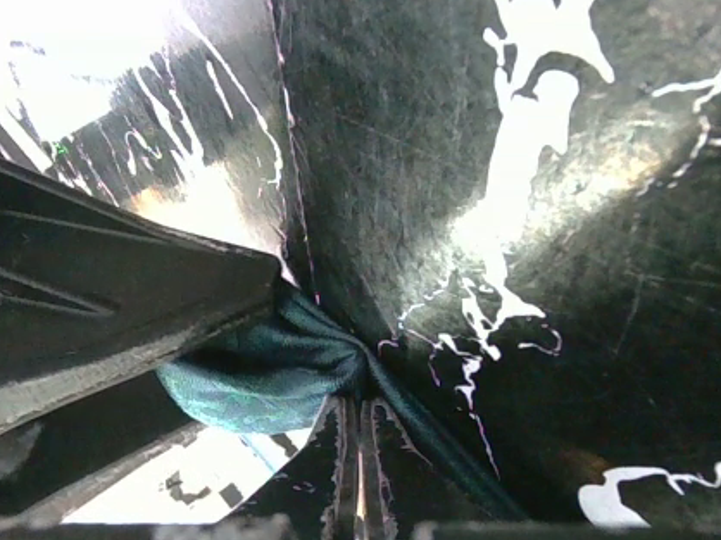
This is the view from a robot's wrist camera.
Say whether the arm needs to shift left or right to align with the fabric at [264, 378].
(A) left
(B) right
(A) left
